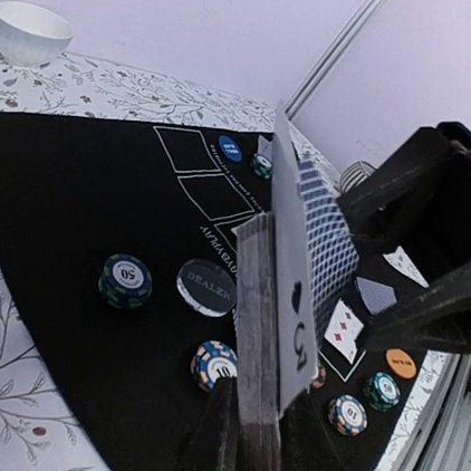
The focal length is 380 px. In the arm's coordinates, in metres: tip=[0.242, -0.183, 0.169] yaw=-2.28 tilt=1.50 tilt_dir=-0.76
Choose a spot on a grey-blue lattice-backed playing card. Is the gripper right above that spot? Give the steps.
Grey-blue lattice-backed playing card: pixel (333, 253)
Where the gripper would land: below the image
Error right in the image ≈ 0.011 m
Error up in the image ≈ 0.038 m
Image right, in the arm's axes = (cos(yaw), sin(yaw)) = (cos(-2.28), sin(-2.28)) = (-0.651, -0.759)
Image up, in the arm's axes = (-sin(yaw), cos(yaw)) = (0.759, -0.651)
Move = error right · image right + error up · image up = 0.011 · (-0.651, -0.759) + 0.038 · (0.759, -0.651) = (0.022, -0.033) m
New position = tip + move = (0.242, -0.183) + (0.022, -0.033) = (0.264, -0.216) m
Length of the move = √(0.022² + (-0.033)²) = 0.040 m
Lined up (within 0.02 m)? 0.040 ≥ 0.02, so no
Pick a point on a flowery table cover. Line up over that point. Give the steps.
Flowery table cover: pixel (12, 417)
Where the gripper would land: below the image
Error right in the image ≈ -0.060 m
Error up in the image ≈ 0.022 m
Image right, in the arm's axes = (cos(yaw), sin(yaw)) = (cos(-2.28), sin(-2.28)) = (-0.651, -0.759)
Image up, in the arm's axes = (-sin(yaw), cos(yaw)) = (0.759, -0.651)
Move = error right · image right + error up · image up = -0.060 · (-0.651, -0.759) + 0.022 · (0.759, -0.651) = (0.056, 0.031) m
New position = tip + move = (0.242, -0.183) + (0.056, 0.031) = (0.298, -0.152) m
Length of the move = √(0.056² + 0.031²) = 0.064 m
Lined up before the move (within 0.02 m)? 0.064 ≥ 0.02, so no
